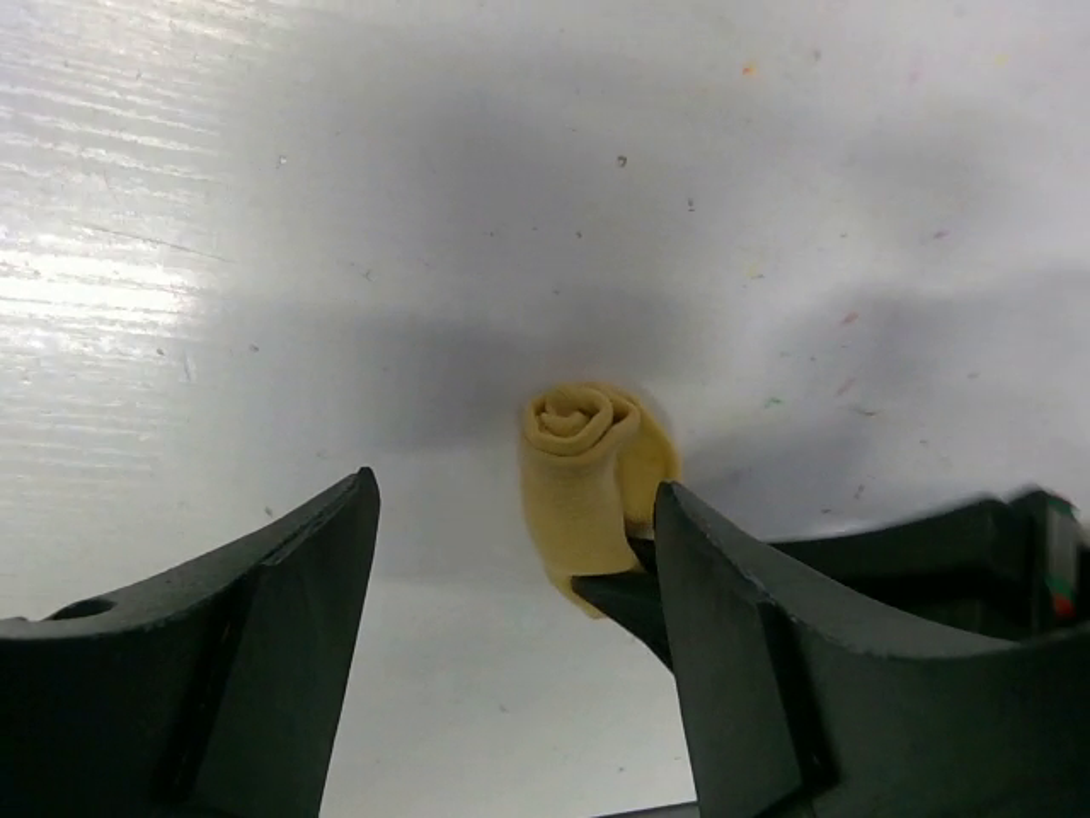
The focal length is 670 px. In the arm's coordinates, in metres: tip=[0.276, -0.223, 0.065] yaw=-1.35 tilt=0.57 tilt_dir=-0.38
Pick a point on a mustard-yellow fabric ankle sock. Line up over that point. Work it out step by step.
Mustard-yellow fabric ankle sock: pixel (596, 455)
Where the gripper would land: (458, 396)
Offset right in the image: about 0.036 m
Offset up in the image: about -0.015 m
Image right, in the arm's axes = (cos(yaw), sin(yaw)) = (cos(-1.35), sin(-1.35)) = (0.219, -0.976)
Image up, in the arm's axes = (-sin(yaw), cos(yaw)) = (0.976, 0.219)
Move = offset right * image right + offset up * image up = 0.036 * (0.219, -0.976) + (-0.015) * (0.976, 0.219) = (-0.007, -0.038) m
New position = tip + move = (0.276, -0.223) + (-0.007, -0.038) = (0.269, -0.261) m
Length of the move = sqrt((-0.007)^2 + (-0.038)^2) = 0.039 m
Lined up before moving (within 0.02 m)? 0.039 >= 0.02, so no
